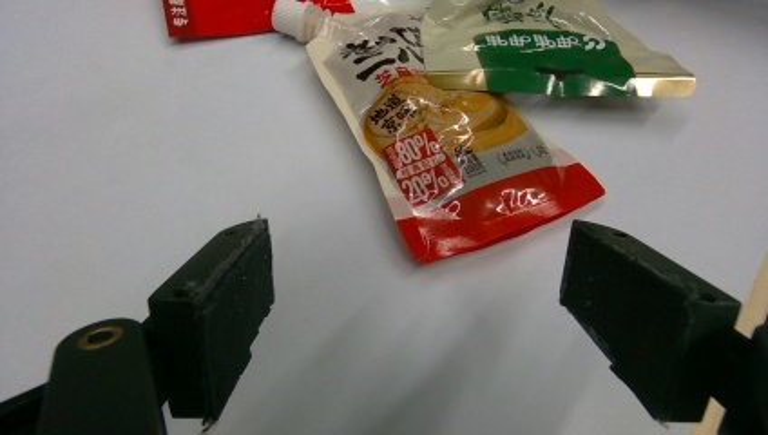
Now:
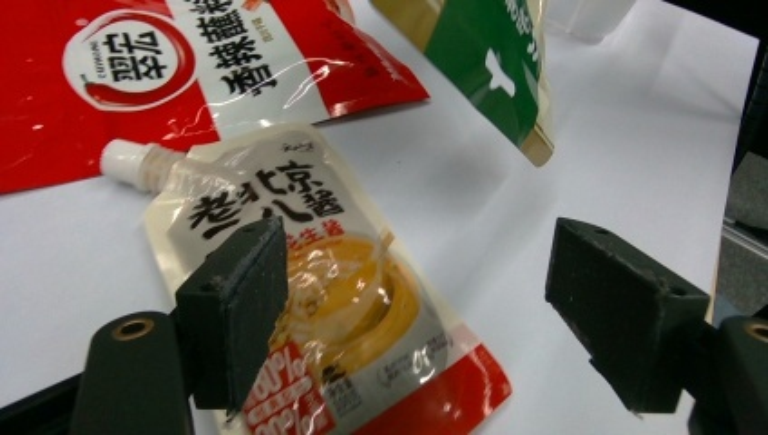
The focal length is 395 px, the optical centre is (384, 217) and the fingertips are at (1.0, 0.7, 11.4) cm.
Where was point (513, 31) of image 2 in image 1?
out of view
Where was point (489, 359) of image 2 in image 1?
[586, 172]
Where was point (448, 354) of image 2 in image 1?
[552, 159]
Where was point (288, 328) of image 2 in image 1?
[426, 120]
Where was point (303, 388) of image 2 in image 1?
[437, 160]
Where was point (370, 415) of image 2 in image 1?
[492, 180]
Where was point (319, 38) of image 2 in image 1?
out of view
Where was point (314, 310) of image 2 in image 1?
[446, 110]
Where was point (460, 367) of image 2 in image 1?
[562, 169]
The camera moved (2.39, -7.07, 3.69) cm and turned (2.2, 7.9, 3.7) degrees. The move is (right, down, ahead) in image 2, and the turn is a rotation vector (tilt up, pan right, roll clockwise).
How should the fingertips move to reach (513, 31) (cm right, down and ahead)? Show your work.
Match in image 1: out of view, so can't triangulate
Estimated depth ≈ 12.6 cm
Right of the camera = (x - centre x) * depth / focal length = (513 - 384) * 12.6 / 395 = 4.1 cm
Down from the camera = (y - centre y) * depth / focal length = (31 - 217) * 12.6 / 395 = -5.9 cm
From the fingertips = (right, down, depth) - fingertips = (4.1, -5.9, 12.6) - (1.0, 0.7, 11.4) = (3.1, -6.6, 1.2) cm
Between the fingers? no
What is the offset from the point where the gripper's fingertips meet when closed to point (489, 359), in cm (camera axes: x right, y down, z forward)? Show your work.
Match in image 1: (586, 172)
Lens distortion: small
Corrected for the turn = (586, 172) rotated by (-2.2, -7.9, -3.7) degrees = (518, 179)
Shift in y = 179 - 359 = -180 px
Pixels from centre = 179 - 217 = -38 px
Depth = (focal length * move down - pixels from centre * move ahead) / shift = (395 * (-7.07) - (-38) * 3.69) / (-180) = (-2792.65 - (-140.22)) / (-180) = -2652.43 / (-180) = 14.7 cm
Right of the camera = (x - centre x) * depth / focal length = (489 - 384) * 14.7 / 395 = 3.9 cm
Down from the camera = (y - centre y) * depth / focal length = (359 - 217) * 14.7 / 395 = 5.3 cm
From the fingertips = (right, down, depth) - fingertips = (3.9, 5.3, 14.7) - (1.0, 0.7, 11.4) = (2.9, 4.6, 3.3) cm
Between the fingers? no
